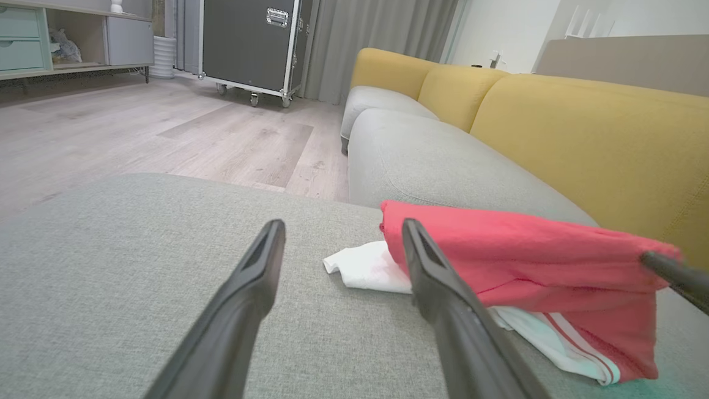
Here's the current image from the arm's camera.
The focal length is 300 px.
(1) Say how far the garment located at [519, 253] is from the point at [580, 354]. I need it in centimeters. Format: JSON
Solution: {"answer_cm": 9.9}
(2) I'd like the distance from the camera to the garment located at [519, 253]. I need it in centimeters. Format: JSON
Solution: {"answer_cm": 20.9}
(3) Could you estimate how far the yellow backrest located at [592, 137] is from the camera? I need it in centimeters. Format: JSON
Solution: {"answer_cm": 85.6}
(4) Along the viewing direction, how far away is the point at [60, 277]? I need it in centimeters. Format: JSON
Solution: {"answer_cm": 20.1}
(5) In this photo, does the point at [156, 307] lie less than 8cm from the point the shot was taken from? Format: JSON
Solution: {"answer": false}
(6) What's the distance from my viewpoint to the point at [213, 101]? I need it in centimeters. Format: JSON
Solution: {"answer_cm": 228.5}
